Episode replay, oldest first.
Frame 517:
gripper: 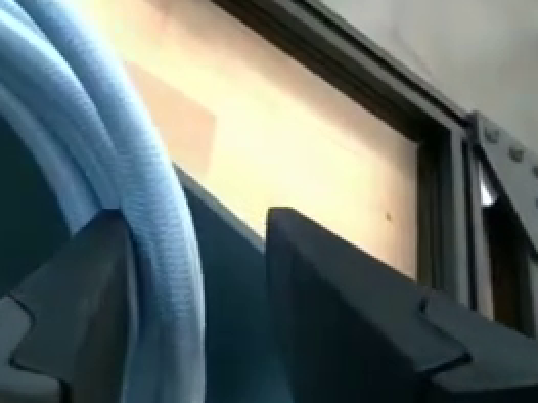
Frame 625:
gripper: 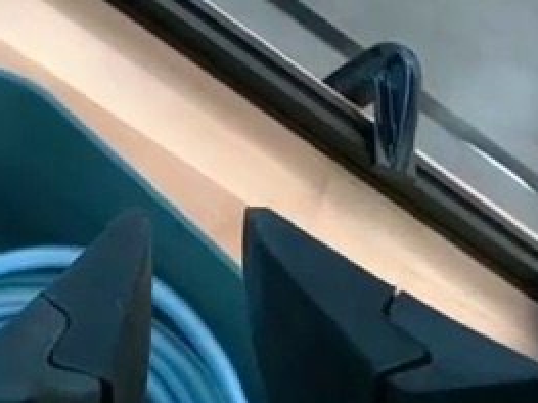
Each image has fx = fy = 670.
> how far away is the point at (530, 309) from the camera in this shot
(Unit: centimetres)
39.7
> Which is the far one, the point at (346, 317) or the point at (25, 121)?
point at (25, 121)
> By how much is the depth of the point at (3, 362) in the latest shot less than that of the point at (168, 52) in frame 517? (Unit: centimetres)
19.5
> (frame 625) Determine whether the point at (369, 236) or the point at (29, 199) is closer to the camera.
point at (29, 199)
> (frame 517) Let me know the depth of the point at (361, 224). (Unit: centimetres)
29.9
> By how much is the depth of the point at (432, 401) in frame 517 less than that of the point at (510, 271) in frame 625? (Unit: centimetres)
32.4
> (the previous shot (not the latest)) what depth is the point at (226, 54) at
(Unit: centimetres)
27.5
